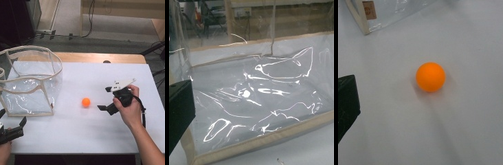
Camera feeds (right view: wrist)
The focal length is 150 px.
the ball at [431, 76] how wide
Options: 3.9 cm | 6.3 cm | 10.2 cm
3.9 cm
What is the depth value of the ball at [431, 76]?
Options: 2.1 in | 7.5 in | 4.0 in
7.5 in
